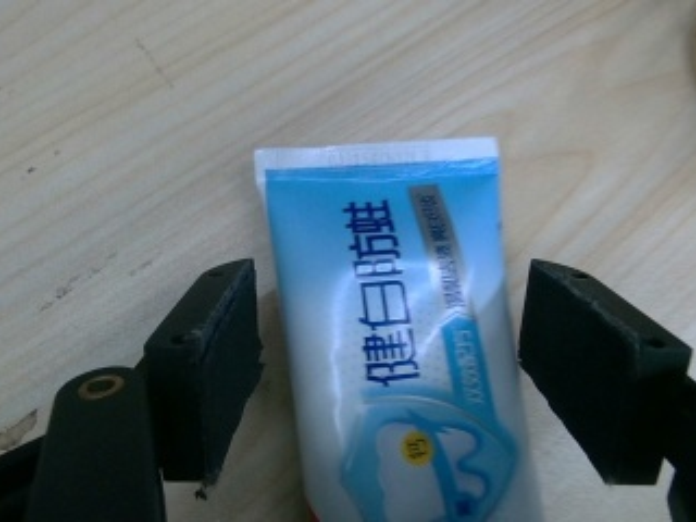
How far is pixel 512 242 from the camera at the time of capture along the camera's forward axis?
0.117 metres

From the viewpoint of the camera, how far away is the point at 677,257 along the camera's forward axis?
11.8cm

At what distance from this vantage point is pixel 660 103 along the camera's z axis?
0.128 meters

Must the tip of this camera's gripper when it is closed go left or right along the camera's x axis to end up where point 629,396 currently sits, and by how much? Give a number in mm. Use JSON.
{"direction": "right", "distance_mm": 30}

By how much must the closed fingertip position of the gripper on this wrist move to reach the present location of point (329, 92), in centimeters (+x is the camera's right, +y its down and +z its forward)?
(-1.5, -5.3, 1.3)

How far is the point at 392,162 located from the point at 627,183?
6.4cm

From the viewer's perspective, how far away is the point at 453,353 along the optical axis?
0.295 ft

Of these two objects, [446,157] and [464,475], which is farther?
[446,157]

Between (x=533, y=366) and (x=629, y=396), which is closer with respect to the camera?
(x=629, y=396)

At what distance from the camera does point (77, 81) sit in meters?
0.126

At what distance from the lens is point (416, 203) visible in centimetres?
10.2

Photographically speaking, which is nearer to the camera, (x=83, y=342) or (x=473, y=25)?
(x=83, y=342)

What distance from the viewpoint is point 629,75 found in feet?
0.427

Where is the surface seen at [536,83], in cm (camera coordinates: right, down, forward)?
(5.2, -4.9, 12.9)

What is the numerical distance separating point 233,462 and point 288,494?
1.4 cm

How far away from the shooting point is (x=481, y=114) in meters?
0.126

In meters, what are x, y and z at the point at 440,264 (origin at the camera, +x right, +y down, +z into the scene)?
(0.019, 0.001, 0.096)

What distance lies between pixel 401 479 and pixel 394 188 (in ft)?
0.192

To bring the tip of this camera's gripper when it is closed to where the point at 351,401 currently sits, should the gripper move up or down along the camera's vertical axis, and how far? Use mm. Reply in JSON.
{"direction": "down", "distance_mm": 18}

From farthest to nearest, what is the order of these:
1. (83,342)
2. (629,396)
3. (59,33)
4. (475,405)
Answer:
(59,33) > (83,342) > (475,405) > (629,396)

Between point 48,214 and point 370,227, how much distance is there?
0.081 metres

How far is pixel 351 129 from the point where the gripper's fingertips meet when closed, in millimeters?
44

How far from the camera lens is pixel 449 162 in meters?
0.109

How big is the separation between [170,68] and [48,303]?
0.224 feet

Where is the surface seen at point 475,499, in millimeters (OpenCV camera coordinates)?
(22, 42, 82)

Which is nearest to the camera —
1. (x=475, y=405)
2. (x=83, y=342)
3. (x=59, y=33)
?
(x=475, y=405)

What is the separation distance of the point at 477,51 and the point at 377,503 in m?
0.116
